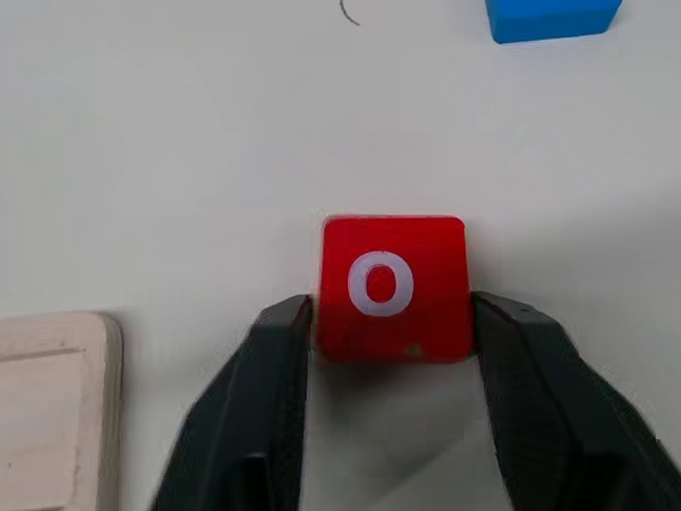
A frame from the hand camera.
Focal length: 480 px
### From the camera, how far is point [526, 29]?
5.1 inches

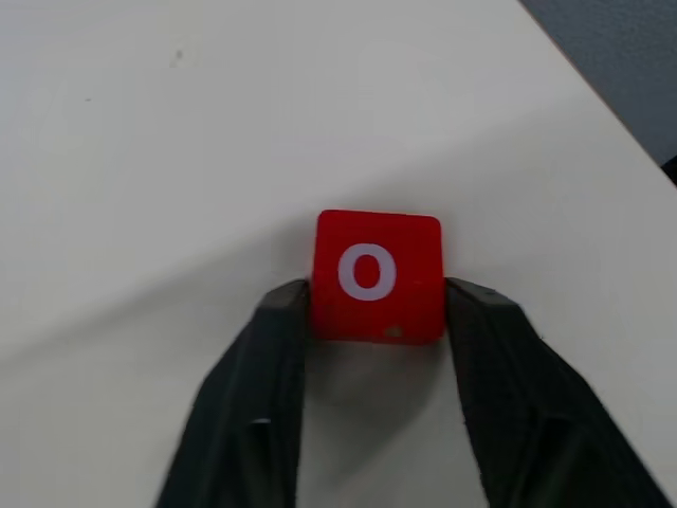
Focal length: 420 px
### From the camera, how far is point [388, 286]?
3.7 inches

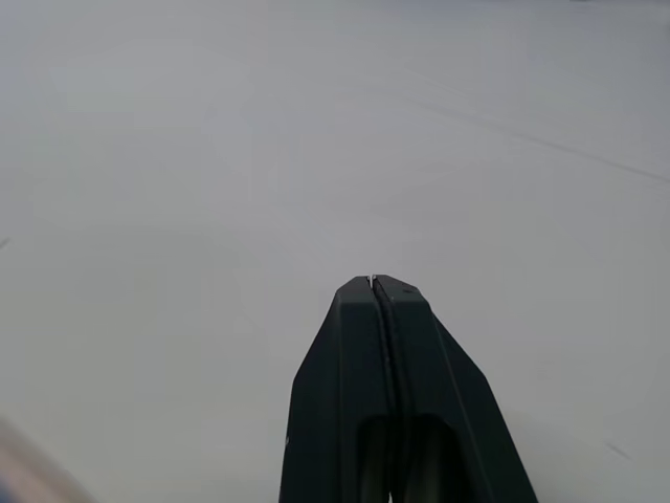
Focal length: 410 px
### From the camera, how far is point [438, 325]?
3.0 inches

